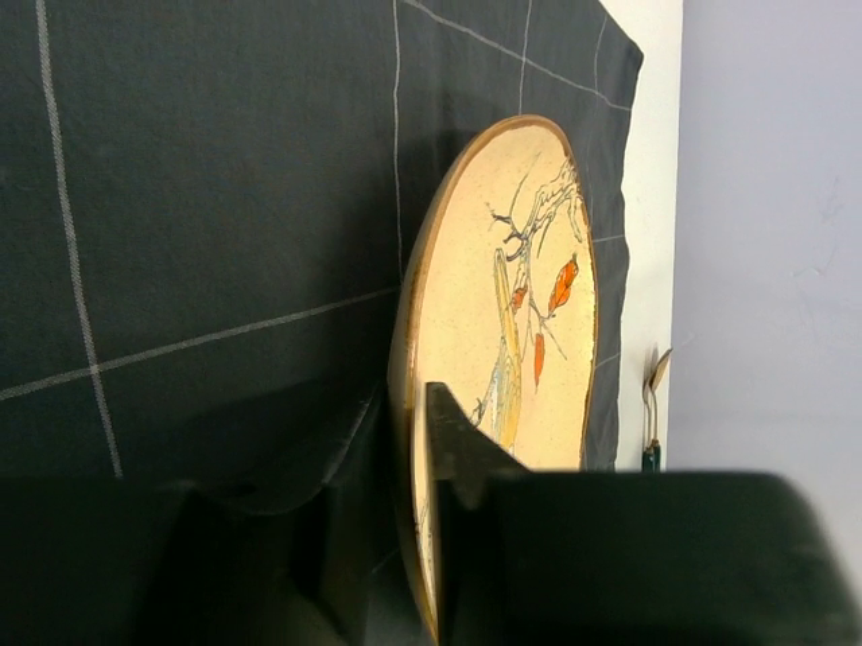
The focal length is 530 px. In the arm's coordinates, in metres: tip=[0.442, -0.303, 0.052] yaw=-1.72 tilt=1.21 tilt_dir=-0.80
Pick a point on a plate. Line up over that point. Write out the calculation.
Plate: at (539, 269)
Where the gripper would land: (390, 390)
Error right in the picture ≈ 0.111 m
Error up in the picture ≈ 0.042 m
Picture right, in the arm's axes = (cos(yaw), sin(yaw)) = (cos(-1.72), sin(-1.72)) = (-0.149, -0.989)
Picture up, in the arm's axes = (-sin(yaw), cos(yaw)) = (0.989, -0.149)
Move = error right · picture right + error up · picture up = 0.111 · (-0.149, -0.989) + 0.042 · (0.989, -0.149) = (0.025, -0.116) m
Target = tip + move = (0.442, -0.303) + (0.025, -0.116) = (0.467, -0.419) m
Distance to move = √(0.025² + (-0.116)²) = 0.119 m
Lined up already (within 0.02 m)? 0.119 ≥ 0.02, so no
